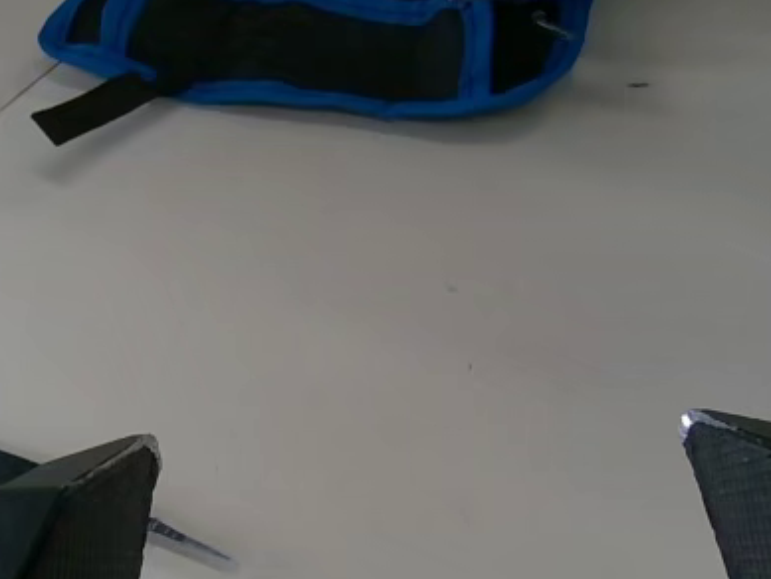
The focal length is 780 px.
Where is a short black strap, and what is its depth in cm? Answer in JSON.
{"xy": [129, 92], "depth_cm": 31.1}
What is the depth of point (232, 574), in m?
0.195
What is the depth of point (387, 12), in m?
0.320
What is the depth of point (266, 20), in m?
0.327
